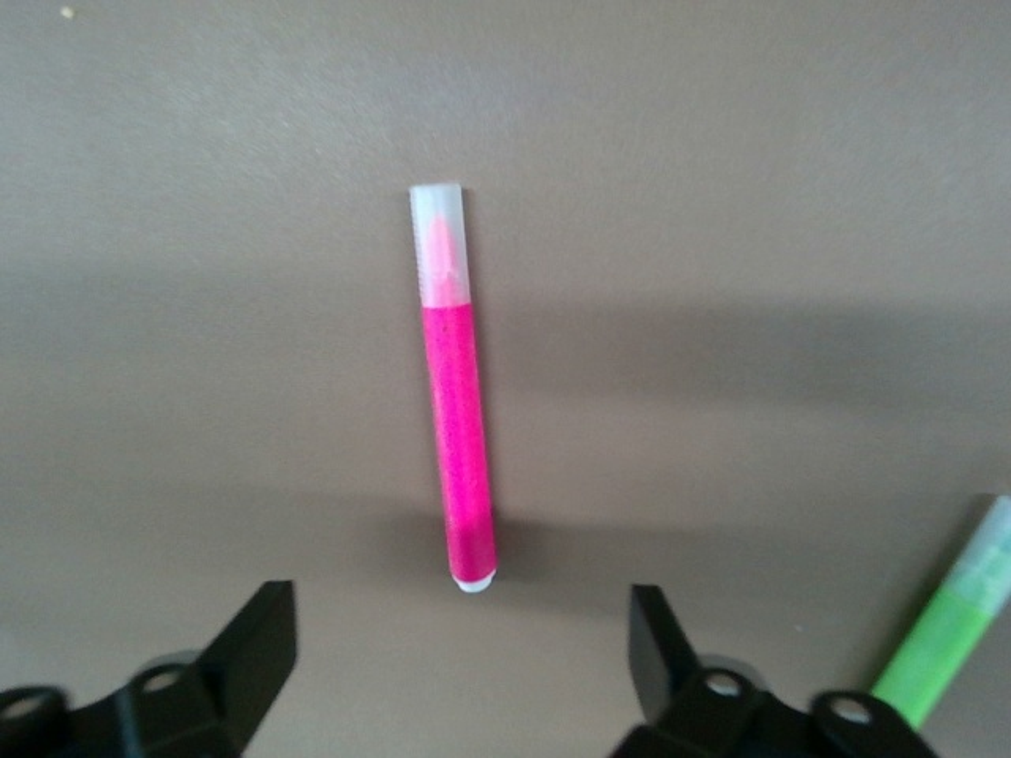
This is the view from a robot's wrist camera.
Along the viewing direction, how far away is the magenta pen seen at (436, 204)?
184 mm
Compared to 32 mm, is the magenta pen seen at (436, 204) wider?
No
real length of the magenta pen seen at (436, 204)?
134 mm
